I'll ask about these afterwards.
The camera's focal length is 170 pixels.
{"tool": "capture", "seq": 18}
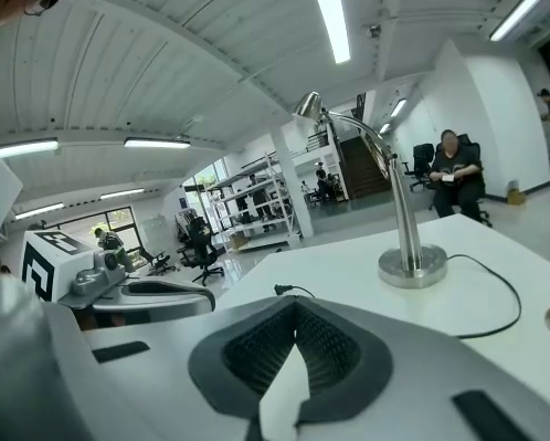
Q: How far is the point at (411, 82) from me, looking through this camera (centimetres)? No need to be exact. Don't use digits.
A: two hundred ten centimetres
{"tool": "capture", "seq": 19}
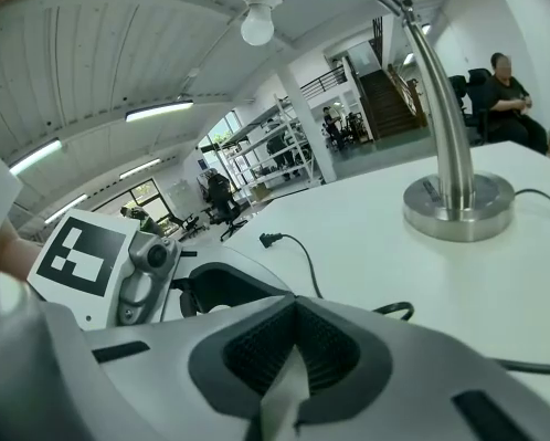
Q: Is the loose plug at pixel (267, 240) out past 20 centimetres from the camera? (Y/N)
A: Y
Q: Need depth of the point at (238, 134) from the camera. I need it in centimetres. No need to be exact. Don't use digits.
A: three hundred forty-four centimetres
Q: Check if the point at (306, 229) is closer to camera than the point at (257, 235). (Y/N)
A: Y
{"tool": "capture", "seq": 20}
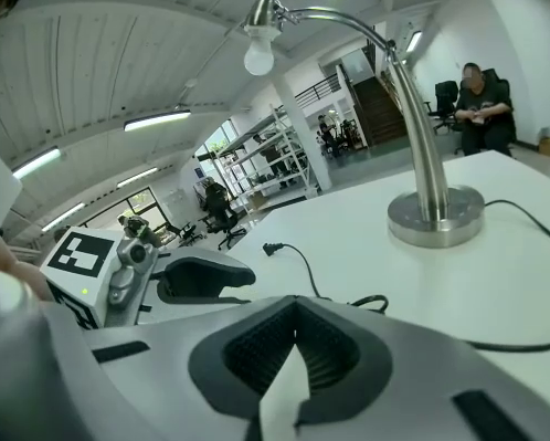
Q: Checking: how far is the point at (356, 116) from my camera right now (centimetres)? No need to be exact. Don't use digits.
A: three hundred seventy-nine centimetres
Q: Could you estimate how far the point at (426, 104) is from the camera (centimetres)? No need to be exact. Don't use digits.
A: two hundred thirty-six centimetres
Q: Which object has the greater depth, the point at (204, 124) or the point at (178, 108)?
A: the point at (204, 124)
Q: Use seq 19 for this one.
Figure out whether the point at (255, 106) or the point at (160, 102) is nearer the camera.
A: the point at (160, 102)
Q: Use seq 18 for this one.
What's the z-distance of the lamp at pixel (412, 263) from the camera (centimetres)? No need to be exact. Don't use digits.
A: twenty-seven centimetres
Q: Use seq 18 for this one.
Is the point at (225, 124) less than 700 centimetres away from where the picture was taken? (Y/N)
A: Y
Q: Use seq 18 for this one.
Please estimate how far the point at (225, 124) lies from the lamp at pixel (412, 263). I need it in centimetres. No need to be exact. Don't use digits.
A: three hundred eighty-six centimetres
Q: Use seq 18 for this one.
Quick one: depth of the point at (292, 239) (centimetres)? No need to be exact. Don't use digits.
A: three hundred eighteen centimetres
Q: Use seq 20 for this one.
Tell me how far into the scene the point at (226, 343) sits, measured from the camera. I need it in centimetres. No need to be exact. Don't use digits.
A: six centimetres
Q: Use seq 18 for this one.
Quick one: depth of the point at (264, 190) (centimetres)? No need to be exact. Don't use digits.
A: three hundred sixty-nine centimetres
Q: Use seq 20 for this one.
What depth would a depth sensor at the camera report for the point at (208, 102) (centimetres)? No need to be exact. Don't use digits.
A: three hundred twelve centimetres
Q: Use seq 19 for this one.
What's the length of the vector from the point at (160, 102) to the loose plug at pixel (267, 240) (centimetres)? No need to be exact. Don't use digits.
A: three hundred sixty-three centimetres
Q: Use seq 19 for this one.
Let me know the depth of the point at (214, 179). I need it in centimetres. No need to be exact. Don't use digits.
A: two hundred ninety-three centimetres
